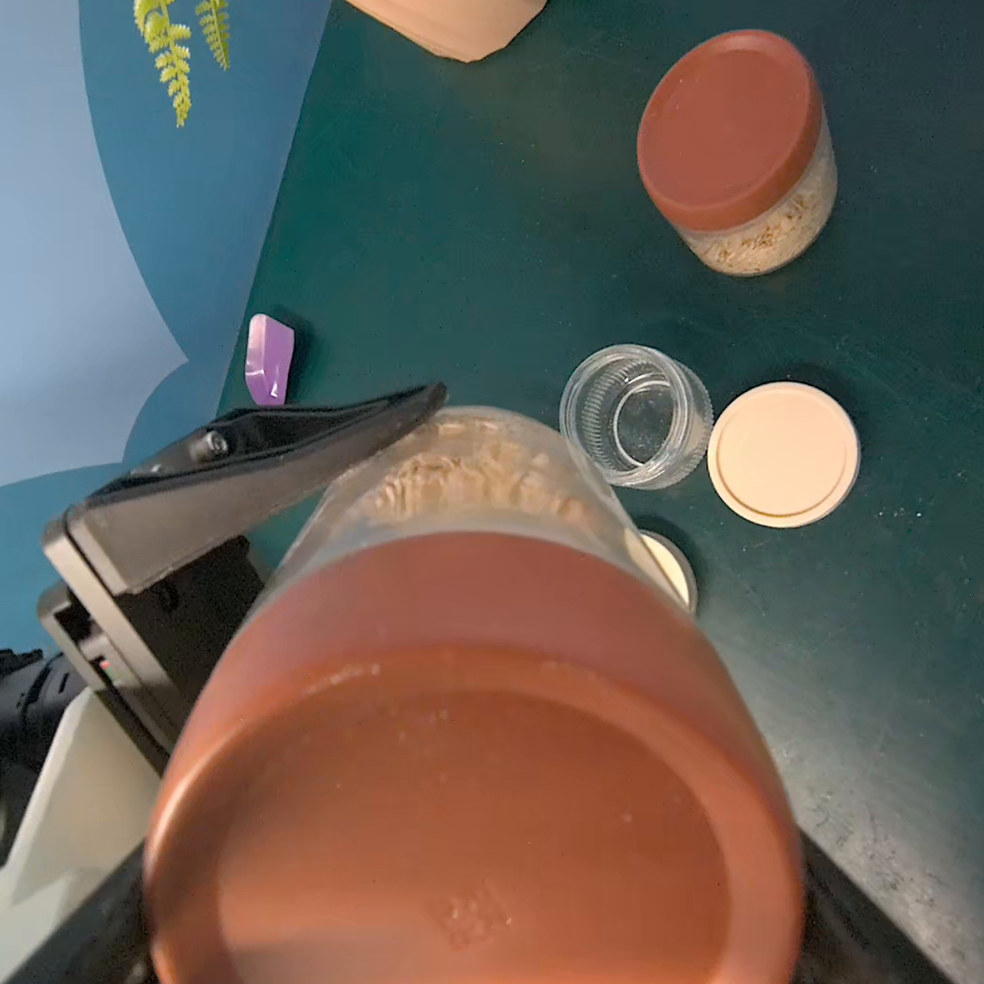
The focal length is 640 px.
Should the arm shift up or down, in the image from its camera, to be aimed at the jar near column 738, row 164?
A: down
B: up
B: up
remaining end effector advance to the jar near column 738, row 164?
A: 27.3 cm
B: 58.5 cm
C: 125.5 cm
A: 27.3 cm
Sideways, where's the jar near column 738, row 164 compared to the fingertips?
A: 13.2 cm to the left
B: 13.2 cm to the right
B: 13.2 cm to the right
How big is the sideways gap from the hand to the rust-red lid near column 478, row 894, and which way?
0.3 cm to the right
